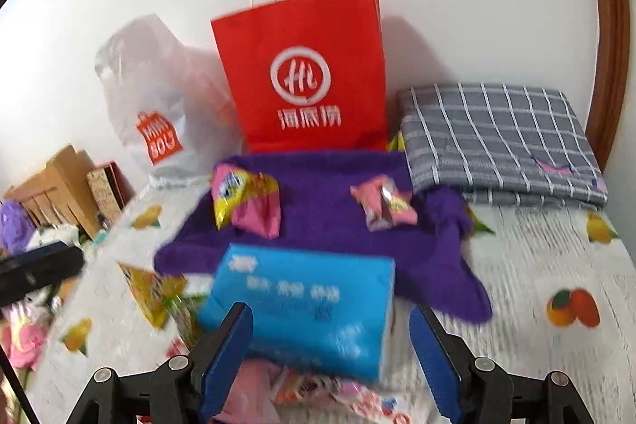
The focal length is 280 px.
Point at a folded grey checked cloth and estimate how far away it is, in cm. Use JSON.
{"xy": [503, 140], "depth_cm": 34.4}
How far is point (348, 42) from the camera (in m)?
0.293
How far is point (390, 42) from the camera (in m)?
0.386
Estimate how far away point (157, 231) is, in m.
0.388
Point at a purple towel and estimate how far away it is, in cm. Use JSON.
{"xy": [326, 208], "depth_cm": 36.4}
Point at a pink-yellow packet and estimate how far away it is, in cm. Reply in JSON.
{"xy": [247, 199], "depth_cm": 33.4}
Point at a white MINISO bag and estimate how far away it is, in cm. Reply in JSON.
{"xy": [158, 108], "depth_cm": 34.6}
